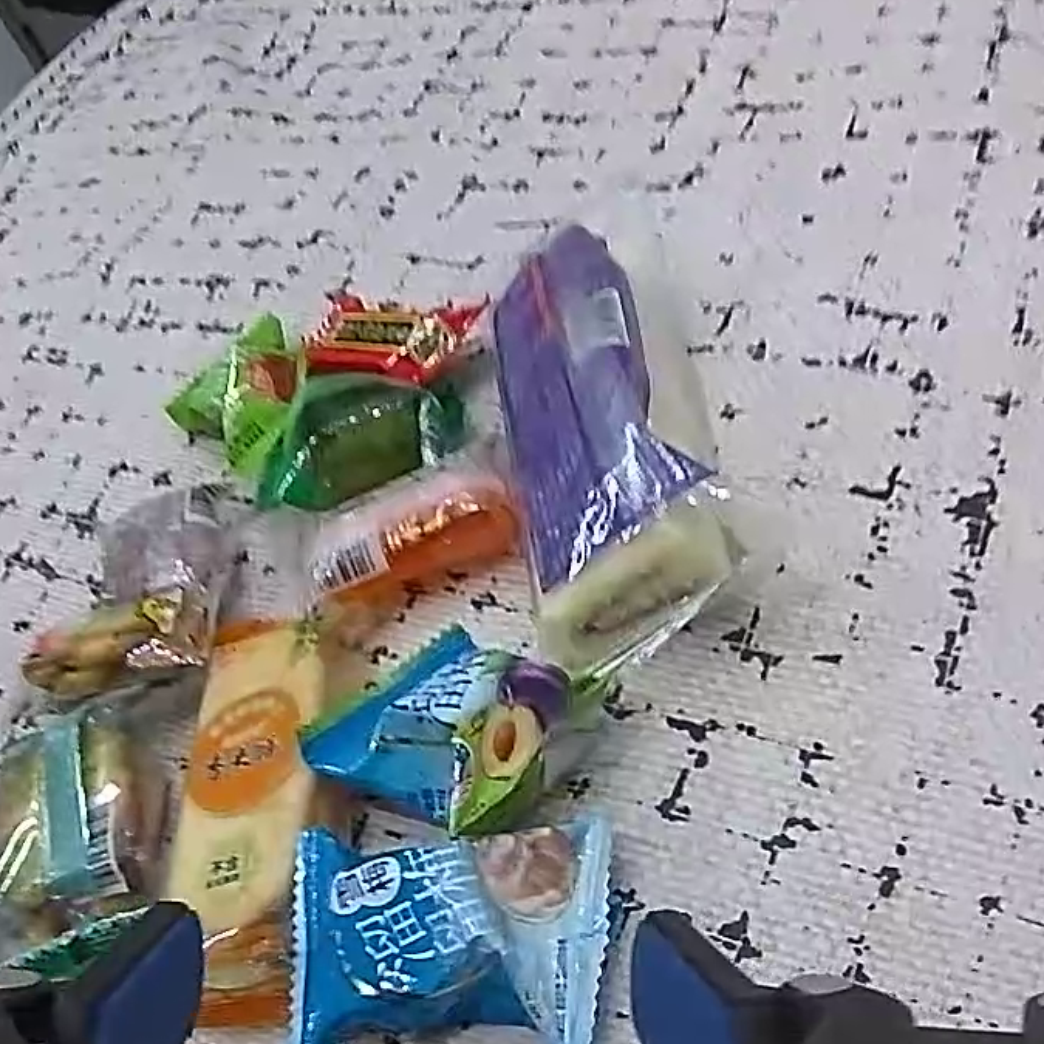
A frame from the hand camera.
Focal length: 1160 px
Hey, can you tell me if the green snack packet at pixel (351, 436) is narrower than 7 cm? yep
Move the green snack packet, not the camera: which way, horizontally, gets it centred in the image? right
